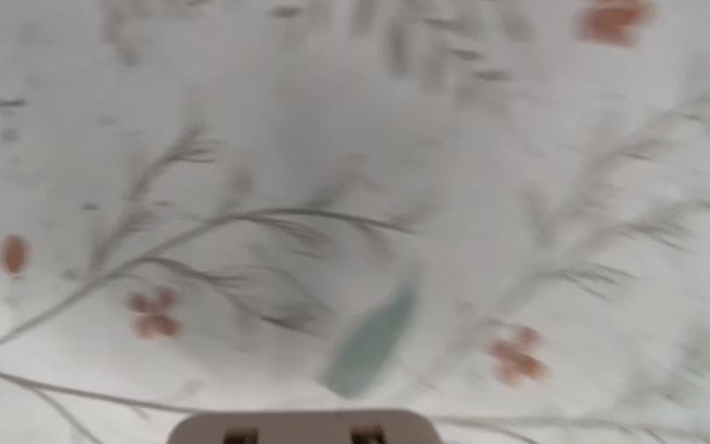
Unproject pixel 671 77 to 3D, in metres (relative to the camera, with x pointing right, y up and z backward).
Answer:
(0.074, 0.032, -0.148)

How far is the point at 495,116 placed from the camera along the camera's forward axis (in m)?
0.141

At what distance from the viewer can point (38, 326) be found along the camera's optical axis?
127 millimetres

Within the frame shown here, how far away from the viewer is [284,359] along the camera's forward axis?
0.138 meters

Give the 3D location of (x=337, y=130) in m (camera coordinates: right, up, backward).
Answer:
(-0.005, 0.019, -0.135)

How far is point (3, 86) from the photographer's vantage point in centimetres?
12.2

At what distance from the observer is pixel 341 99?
13.5 cm

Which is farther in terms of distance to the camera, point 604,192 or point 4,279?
point 604,192

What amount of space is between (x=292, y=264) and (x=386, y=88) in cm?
4.3

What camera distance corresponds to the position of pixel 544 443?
15.1cm

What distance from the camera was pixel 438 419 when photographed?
0.146 meters

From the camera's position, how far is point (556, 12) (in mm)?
141

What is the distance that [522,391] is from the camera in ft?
0.488

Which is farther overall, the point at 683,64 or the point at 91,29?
the point at 683,64

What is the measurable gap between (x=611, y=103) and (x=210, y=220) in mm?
97

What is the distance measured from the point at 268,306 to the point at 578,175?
0.079 m

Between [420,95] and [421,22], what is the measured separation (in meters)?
0.015

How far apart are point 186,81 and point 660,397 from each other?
137 mm

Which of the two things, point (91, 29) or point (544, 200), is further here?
point (544, 200)

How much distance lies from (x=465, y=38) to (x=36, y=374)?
12.1cm

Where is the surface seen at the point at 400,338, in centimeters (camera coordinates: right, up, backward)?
(1.0, -2.6, -14.2)
